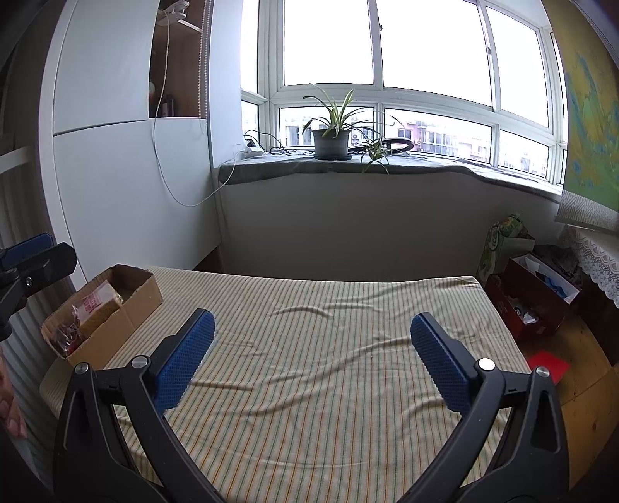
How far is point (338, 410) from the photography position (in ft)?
0.730

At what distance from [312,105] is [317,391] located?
1517 mm

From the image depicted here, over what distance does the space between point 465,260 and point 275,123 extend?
1340 mm

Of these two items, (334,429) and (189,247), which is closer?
(334,429)

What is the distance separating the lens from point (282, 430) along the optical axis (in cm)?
19.9

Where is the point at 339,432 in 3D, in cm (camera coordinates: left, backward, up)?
(-3.1, -19.6, -20.1)

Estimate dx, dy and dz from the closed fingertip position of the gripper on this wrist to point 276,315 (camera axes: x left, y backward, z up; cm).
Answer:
(5.8, -25.1, -8.1)

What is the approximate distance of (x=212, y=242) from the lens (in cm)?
88.7

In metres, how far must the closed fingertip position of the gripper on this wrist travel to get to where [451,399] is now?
0.086

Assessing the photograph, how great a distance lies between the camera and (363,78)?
4.004 feet

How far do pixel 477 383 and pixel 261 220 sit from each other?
2.842 ft

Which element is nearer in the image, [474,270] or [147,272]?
[147,272]

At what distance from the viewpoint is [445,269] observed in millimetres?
842

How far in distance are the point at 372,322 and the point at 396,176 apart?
54.3 centimetres

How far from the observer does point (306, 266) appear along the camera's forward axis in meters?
0.918

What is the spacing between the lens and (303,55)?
119.7 centimetres

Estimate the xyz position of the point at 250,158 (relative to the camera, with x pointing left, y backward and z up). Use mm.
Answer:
(268, -984, 382)

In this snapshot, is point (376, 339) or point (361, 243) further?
point (361, 243)

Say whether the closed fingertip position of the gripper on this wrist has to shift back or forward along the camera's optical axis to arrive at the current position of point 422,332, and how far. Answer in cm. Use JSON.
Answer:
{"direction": "back", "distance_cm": 3.7}

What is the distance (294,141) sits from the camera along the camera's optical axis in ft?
4.806

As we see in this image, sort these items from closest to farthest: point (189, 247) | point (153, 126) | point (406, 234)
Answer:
point (153, 126) < point (189, 247) < point (406, 234)

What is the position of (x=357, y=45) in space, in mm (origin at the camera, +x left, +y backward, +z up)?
(-300, -1117, 1282)

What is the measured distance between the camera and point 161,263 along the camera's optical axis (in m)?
0.605

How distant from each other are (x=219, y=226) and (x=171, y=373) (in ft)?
3.047

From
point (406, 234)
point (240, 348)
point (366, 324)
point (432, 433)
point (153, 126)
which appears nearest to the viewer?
point (432, 433)

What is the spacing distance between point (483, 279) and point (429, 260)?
265mm

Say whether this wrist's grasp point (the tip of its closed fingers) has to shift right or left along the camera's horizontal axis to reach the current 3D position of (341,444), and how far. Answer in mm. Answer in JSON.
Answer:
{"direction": "right", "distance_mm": 30}
